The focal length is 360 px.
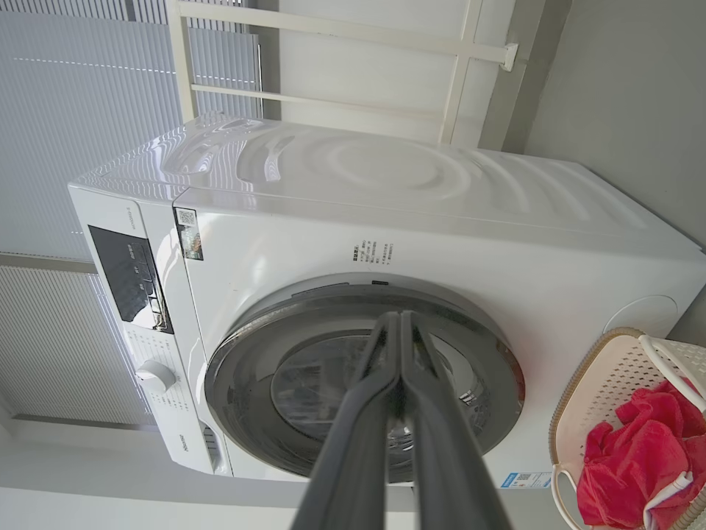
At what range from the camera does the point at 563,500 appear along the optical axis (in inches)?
19.68

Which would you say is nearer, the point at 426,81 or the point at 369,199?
the point at 369,199

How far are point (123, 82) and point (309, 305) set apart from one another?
1.28m

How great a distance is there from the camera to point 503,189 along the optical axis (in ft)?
1.99

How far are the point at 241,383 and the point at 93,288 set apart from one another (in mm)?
1451

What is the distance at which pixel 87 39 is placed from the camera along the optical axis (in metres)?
1.24

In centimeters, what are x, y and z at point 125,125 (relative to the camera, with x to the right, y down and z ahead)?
(-81.4, -49.7, 139.3)

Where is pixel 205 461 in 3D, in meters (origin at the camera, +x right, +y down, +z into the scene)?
(-0.300, 0.397, 0.723)

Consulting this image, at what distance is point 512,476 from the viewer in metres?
0.69

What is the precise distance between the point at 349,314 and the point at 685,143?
24.21 inches

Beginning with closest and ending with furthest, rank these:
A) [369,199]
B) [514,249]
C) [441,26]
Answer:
[514,249] → [369,199] → [441,26]

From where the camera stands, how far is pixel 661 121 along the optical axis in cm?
60.2

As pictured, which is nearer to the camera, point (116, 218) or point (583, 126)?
point (116, 218)

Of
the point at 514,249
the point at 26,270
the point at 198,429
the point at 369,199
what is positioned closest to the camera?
the point at 514,249

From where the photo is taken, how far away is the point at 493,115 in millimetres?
1268

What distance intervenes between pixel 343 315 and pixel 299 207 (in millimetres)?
143

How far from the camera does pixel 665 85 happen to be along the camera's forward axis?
0.60m

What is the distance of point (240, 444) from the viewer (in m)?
0.62

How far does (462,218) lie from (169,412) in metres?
0.60

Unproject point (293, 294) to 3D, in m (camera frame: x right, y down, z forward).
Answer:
(-0.075, 0.038, 0.464)

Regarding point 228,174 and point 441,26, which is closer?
point 228,174

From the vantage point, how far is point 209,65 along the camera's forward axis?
1.32 meters

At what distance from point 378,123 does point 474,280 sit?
105.2cm
